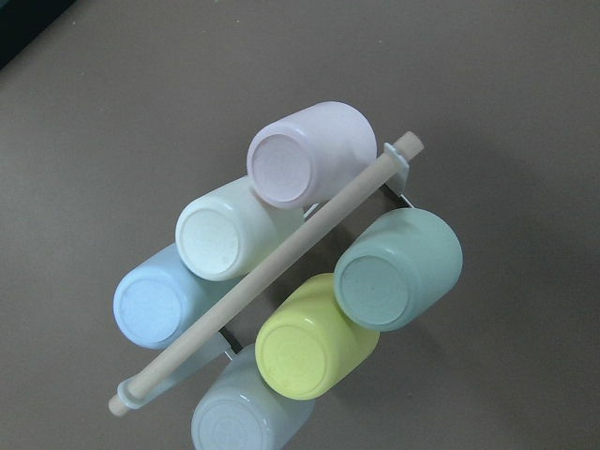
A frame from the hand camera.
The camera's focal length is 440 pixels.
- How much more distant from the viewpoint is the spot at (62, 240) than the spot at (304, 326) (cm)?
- My estimate is 22.1 centimeters.
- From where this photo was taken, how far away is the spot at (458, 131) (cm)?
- I'd say 41.0 centimeters.
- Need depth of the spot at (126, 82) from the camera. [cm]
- The camera is 48.1 centimeters from the spot at (126, 82).
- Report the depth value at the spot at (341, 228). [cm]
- I'd estimate 42.7 centimeters.
